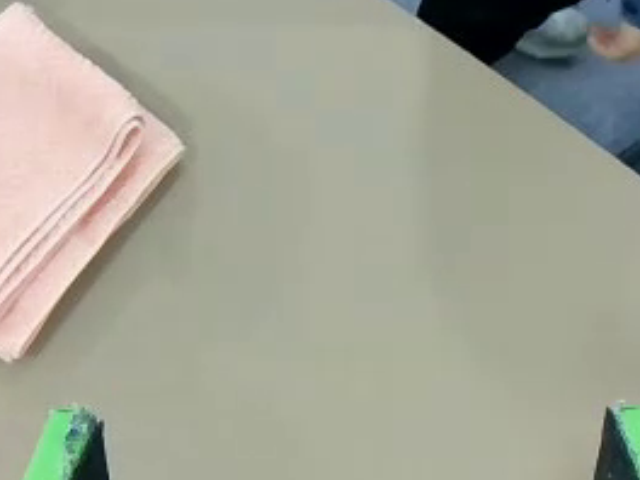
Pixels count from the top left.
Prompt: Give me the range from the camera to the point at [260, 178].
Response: 30.1 inches

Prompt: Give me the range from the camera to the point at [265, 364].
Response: 28.6 inches

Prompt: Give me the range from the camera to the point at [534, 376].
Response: 29.1 inches

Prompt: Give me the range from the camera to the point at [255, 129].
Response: 30.5 inches

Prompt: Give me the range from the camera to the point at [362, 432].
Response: 28.3 inches

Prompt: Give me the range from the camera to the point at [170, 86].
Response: 30.6 inches

